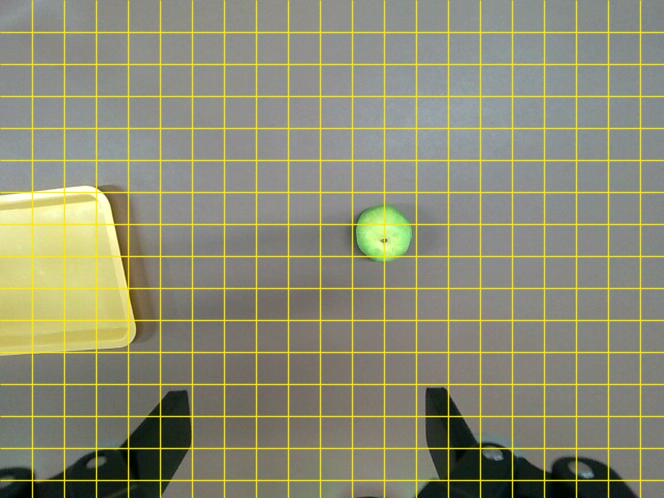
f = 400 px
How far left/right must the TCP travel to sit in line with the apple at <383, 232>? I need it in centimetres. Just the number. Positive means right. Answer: 8.0
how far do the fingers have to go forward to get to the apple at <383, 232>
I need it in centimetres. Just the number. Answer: 37.4
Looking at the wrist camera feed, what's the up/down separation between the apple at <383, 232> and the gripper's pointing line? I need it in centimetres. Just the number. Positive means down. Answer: -4.0
